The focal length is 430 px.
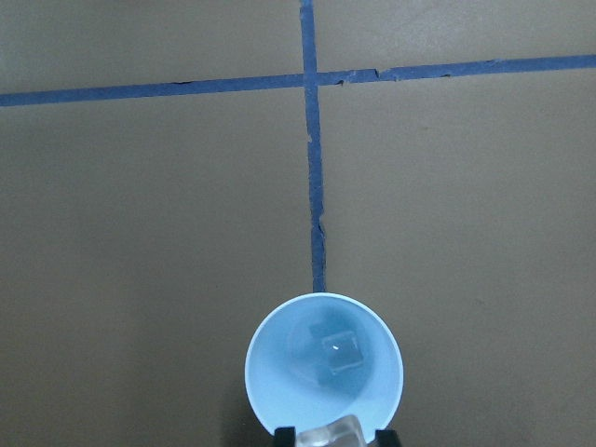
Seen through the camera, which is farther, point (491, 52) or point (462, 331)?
point (491, 52)

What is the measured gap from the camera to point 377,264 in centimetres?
29.7

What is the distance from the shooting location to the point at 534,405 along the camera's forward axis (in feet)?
0.923

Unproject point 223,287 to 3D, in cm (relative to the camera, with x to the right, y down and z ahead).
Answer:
(-5.3, 4.6, 30.1)

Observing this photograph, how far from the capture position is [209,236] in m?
0.306

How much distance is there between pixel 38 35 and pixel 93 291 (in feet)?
0.664

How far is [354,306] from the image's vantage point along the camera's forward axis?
23.3 centimetres

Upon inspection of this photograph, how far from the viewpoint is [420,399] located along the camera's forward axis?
28.5cm

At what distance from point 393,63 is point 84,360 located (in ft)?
0.999

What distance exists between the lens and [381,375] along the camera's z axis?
0.245 metres

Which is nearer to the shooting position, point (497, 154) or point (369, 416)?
point (369, 416)

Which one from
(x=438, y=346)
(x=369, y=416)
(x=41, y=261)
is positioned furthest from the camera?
(x=41, y=261)

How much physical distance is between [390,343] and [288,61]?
0.213m

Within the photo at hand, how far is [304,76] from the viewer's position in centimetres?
31.6

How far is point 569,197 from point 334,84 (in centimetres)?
18.2

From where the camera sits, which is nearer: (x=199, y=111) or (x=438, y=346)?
(x=438, y=346)

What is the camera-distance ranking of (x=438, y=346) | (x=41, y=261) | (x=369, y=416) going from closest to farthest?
(x=369, y=416) < (x=438, y=346) < (x=41, y=261)

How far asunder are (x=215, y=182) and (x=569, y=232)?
0.248m

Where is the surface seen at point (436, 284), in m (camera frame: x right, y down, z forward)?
(0.094, 0.043, 0.294)

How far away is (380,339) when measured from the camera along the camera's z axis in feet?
0.778

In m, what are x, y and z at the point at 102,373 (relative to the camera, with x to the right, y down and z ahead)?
(-0.136, 0.105, 0.297)

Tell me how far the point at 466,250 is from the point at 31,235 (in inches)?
12.19

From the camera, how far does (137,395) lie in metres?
0.295
